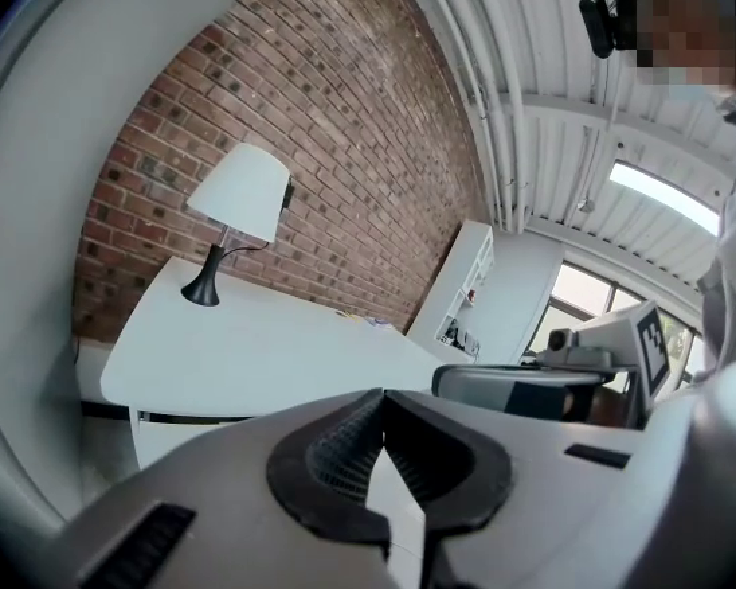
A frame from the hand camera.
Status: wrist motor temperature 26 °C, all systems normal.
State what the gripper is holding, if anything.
Nothing.

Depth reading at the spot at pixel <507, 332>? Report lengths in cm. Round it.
241 cm

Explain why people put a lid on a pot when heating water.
A lid traps heat and steam, so the water boils faster and uses less energy.

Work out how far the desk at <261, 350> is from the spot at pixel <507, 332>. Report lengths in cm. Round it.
295 cm

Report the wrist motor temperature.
26 °C.

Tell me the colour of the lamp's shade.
The lamp's shade is white.

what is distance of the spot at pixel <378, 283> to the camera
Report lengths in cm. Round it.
138 cm

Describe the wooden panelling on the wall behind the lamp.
The wall behind the lamp isn't wooden panelling; it is made of brick.

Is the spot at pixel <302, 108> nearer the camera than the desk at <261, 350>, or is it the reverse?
The desk at <261, 350>

